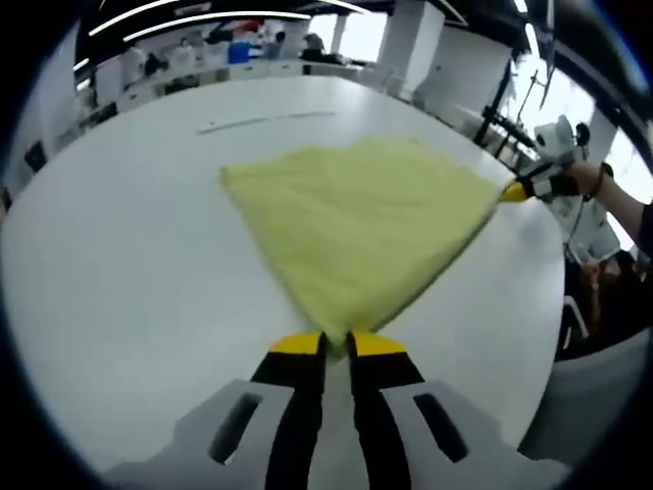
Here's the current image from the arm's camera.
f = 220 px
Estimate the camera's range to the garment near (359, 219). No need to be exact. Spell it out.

Nineteen centimetres

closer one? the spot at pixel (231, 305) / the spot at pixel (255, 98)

The spot at pixel (231, 305)

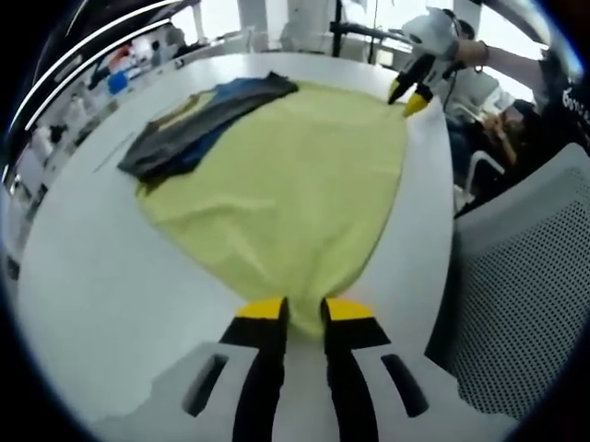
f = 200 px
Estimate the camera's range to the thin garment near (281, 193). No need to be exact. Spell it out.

Seventeen centimetres

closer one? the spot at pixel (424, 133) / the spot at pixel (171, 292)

The spot at pixel (171, 292)

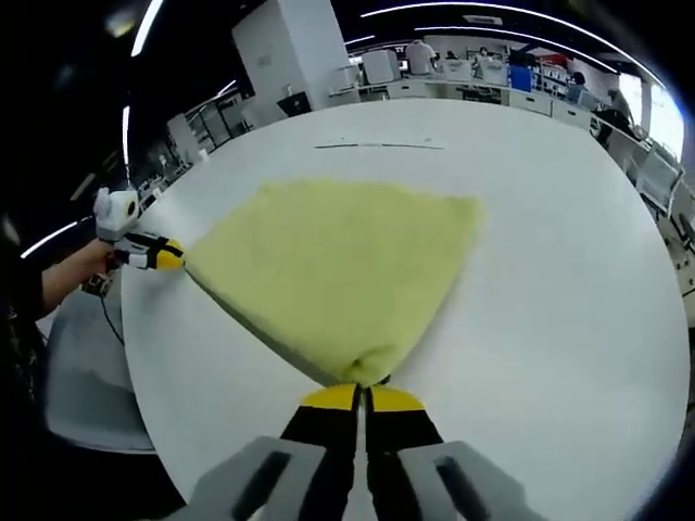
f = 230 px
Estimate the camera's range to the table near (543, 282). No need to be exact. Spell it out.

Fourteen centimetres

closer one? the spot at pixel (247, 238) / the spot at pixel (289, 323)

The spot at pixel (289, 323)

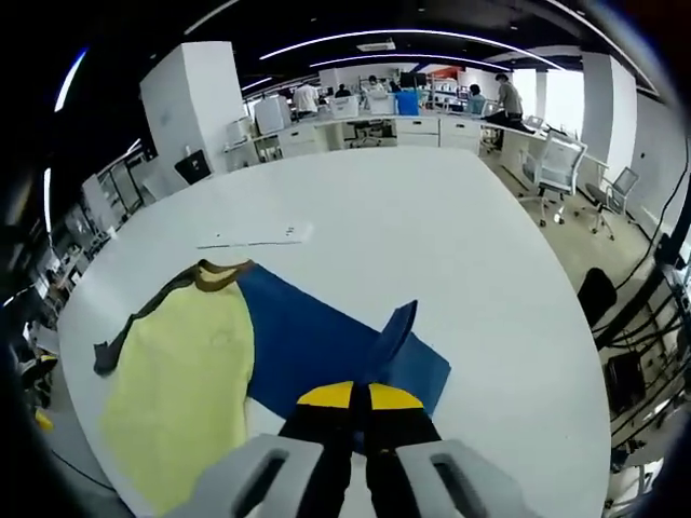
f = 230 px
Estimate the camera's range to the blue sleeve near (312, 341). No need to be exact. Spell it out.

Twenty-four centimetres

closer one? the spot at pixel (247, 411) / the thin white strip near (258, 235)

The spot at pixel (247, 411)

